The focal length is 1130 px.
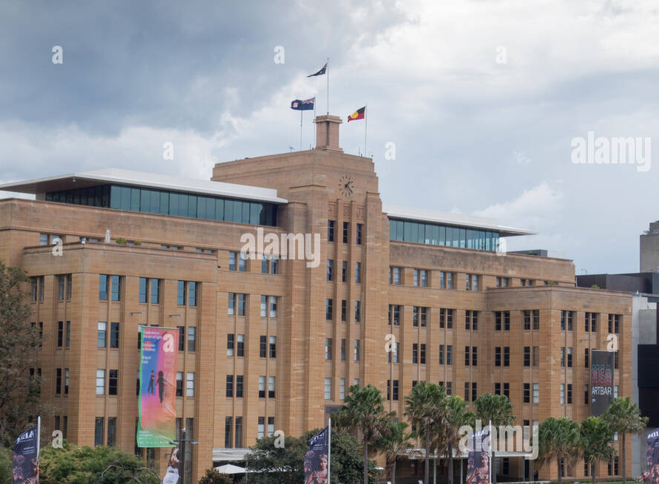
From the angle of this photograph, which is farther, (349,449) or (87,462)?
(349,449)

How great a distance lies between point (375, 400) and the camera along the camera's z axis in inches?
2690

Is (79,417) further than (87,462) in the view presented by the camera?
Yes

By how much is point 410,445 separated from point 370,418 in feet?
13.2

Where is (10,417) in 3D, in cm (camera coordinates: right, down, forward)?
(-2175, 1200, 7593)

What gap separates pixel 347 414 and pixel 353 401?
999mm

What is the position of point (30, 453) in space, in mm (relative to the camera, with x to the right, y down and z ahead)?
(-11720, 8295, 43638)

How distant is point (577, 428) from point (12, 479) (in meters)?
37.4

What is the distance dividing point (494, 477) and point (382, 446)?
7236 millimetres

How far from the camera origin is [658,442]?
222 ft

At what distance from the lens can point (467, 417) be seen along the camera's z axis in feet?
239

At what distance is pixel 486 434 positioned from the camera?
2570 inches

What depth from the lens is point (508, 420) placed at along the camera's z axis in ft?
248

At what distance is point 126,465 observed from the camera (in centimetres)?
5889

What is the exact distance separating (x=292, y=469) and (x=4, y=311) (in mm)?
22418

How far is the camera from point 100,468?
191ft

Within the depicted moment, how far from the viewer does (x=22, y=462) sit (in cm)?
4386

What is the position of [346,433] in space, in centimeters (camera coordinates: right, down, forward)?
(120, 1350, 7932)

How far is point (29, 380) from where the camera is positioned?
77.8m

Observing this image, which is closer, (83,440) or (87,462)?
(87,462)

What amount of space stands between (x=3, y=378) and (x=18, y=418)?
2.89 meters
